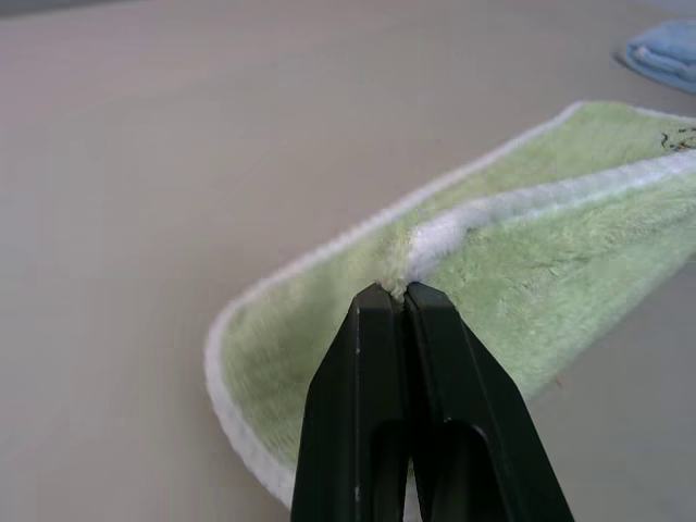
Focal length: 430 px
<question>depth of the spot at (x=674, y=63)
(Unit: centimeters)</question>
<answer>Estimated at 38.2 centimeters.</answer>
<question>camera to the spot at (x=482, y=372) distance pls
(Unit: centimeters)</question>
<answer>6.7 centimeters from the camera.</answer>
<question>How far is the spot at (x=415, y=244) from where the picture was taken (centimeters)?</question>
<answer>It's roughly 9.5 centimeters from the lens.</answer>
